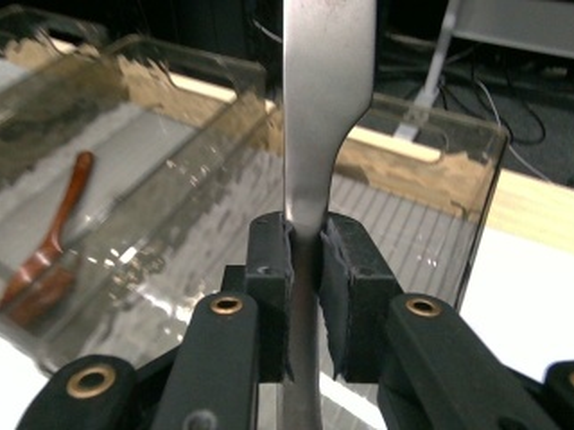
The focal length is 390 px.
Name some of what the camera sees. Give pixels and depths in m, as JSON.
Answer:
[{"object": "flat metal utensil", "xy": [327, 108], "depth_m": 0.081}]

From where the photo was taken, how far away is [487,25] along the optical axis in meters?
1.353

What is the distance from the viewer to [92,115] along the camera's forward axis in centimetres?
36.8

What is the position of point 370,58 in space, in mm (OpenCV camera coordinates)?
(17, -32, 79)

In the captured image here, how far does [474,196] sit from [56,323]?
0.967 ft

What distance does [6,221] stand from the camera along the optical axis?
1.022ft

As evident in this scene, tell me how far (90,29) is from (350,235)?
41.7cm

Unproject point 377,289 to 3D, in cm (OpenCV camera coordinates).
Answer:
(1.6, 1.4, 7.2)

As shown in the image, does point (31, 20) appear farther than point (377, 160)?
Yes

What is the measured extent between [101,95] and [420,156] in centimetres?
29.9

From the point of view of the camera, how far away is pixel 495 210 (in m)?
0.335

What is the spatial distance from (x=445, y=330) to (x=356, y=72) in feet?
0.168

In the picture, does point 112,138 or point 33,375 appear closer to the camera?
point 33,375

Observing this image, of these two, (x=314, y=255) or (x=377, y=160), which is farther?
(x=377, y=160)

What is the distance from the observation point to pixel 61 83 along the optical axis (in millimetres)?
325

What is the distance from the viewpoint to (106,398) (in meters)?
0.050

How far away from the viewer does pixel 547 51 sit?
135.9 cm

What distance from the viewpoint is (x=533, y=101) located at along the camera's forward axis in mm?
1539
